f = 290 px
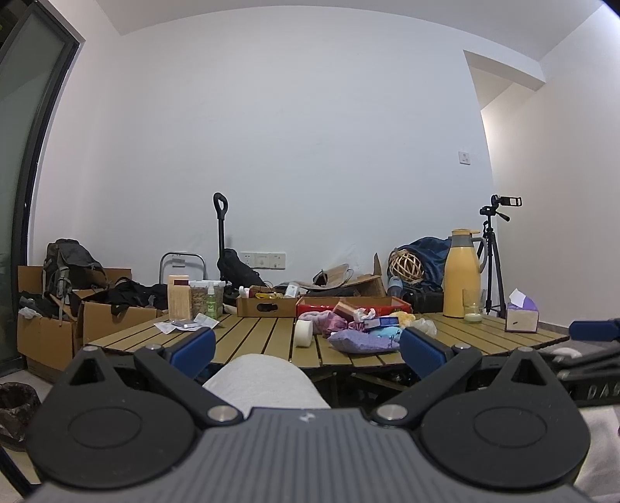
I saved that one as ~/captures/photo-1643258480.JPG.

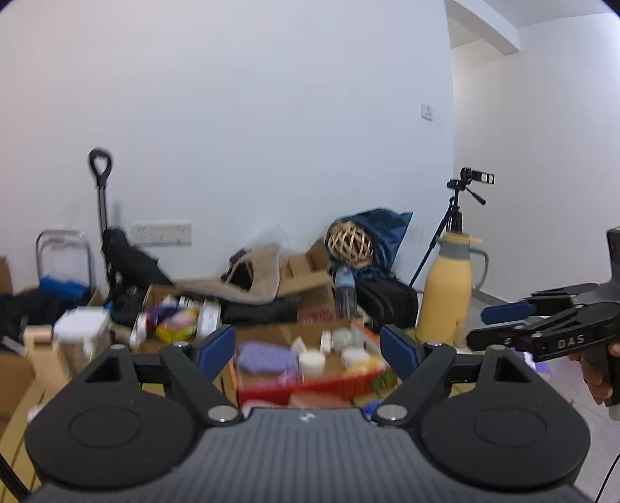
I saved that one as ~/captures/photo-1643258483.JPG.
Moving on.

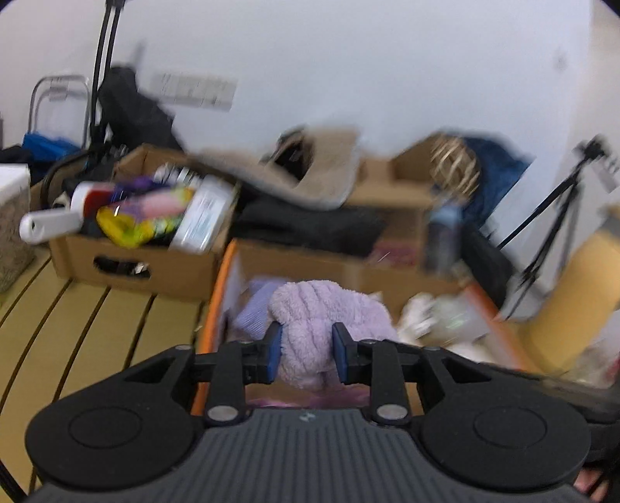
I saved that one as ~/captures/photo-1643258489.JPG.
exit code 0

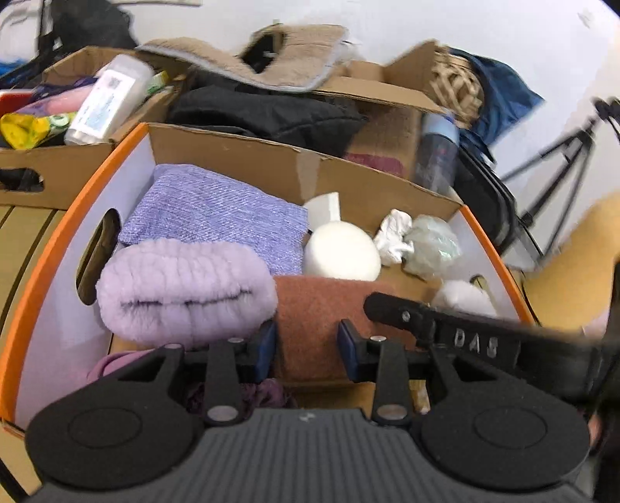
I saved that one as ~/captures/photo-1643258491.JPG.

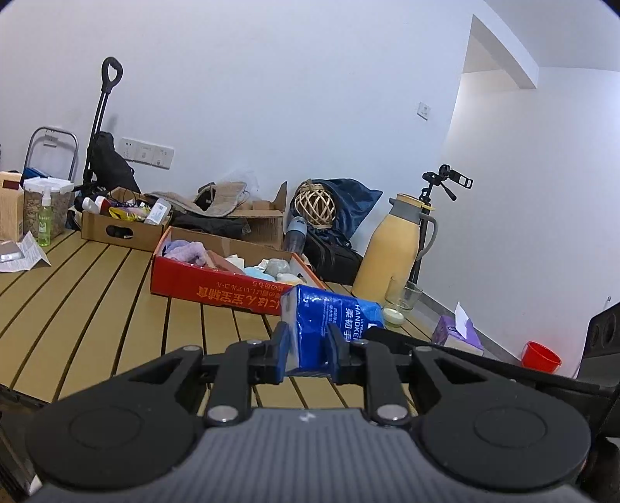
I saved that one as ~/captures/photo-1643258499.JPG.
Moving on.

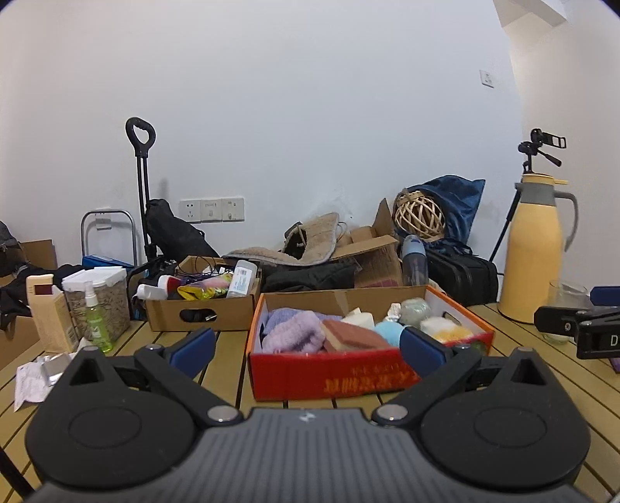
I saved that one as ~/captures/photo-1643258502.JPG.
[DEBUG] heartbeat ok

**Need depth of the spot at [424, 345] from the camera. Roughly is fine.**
0.1 m

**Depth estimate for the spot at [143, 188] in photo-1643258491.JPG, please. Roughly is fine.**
0.2 m

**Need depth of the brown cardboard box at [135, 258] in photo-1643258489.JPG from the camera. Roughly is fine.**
0.3 m

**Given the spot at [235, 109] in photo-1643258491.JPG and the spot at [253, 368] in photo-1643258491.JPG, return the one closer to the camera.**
the spot at [253, 368] in photo-1643258491.JPG

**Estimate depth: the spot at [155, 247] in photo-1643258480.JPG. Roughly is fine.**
1.6 m

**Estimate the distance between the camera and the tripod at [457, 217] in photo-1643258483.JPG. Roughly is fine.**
1.2 m

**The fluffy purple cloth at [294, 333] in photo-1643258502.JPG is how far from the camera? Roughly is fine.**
0.4 m

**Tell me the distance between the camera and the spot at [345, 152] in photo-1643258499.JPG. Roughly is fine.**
1.3 m

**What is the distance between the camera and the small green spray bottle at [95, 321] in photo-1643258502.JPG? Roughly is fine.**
0.4 m

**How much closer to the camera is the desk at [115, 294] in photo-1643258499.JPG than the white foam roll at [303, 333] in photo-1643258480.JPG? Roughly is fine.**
0.2 m

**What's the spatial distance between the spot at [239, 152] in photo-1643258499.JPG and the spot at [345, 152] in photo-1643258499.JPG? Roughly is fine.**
0.5 m

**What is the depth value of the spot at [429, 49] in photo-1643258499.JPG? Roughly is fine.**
1.3 m

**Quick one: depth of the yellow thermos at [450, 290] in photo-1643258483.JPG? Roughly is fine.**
0.7 m

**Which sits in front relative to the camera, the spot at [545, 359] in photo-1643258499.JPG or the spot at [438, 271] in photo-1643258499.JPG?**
the spot at [545, 359] in photo-1643258499.JPG

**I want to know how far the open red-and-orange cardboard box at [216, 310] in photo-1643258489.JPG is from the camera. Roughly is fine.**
0.2 m

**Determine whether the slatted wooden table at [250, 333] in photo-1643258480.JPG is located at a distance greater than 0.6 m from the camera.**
yep

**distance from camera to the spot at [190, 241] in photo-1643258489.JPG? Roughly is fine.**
0.3 m

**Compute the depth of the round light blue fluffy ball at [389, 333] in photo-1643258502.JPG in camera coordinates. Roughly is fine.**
0.4 m

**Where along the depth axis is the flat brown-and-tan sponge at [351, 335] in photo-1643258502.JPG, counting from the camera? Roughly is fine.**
0.4 m

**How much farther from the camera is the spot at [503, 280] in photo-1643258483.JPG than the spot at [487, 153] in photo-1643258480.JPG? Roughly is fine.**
0.4 m

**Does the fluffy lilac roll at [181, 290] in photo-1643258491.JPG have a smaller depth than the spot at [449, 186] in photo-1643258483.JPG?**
yep

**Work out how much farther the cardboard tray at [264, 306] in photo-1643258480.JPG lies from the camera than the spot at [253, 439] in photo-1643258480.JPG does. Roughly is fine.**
0.9 m

